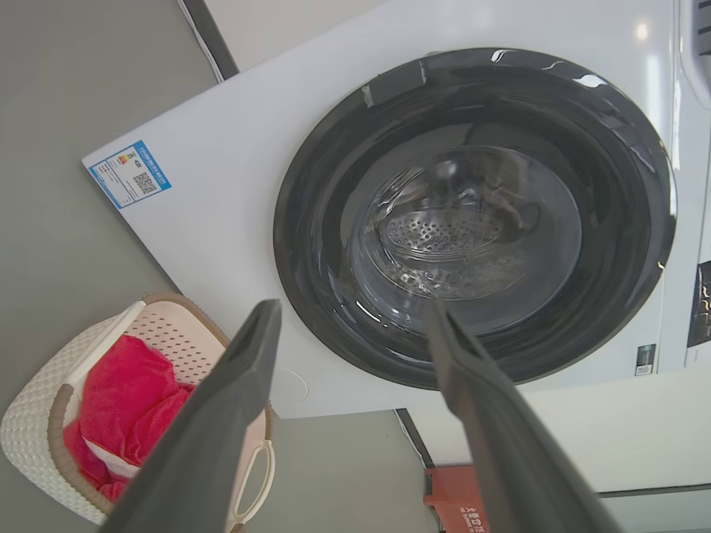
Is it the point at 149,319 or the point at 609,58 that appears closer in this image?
the point at 609,58

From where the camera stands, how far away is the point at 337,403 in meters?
0.740

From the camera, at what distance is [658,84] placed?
1.308ft

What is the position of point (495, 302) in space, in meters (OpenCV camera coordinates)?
(0.227, 0.059, 0.593)

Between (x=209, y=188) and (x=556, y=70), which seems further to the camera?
(x=209, y=188)

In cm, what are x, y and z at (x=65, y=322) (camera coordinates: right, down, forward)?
(-37.5, 7.3, 46.9)

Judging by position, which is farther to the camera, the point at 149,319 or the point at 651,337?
the point at 651,337

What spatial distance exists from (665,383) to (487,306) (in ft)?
3.926

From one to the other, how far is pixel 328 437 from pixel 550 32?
1047mm

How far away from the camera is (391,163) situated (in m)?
0.465

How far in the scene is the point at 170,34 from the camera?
2.639 ft

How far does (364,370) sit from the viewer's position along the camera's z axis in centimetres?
65.3

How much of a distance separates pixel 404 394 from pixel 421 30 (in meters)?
0.588

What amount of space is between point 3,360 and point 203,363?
0.230 metres

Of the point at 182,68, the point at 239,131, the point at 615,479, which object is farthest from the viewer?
the point at 615,479

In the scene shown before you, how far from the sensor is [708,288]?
1.756 ft

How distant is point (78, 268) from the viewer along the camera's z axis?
19.85 inches

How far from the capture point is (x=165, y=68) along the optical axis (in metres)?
0.765

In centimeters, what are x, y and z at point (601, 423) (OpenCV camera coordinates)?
(101.7, 65.3, 146.4)

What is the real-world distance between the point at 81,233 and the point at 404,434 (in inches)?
62.45

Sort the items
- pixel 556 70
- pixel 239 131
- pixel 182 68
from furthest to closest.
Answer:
pixel 182 68 → pixel 239 131 → pixel 556 70

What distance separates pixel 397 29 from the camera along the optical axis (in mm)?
389

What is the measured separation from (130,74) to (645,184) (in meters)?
0.823
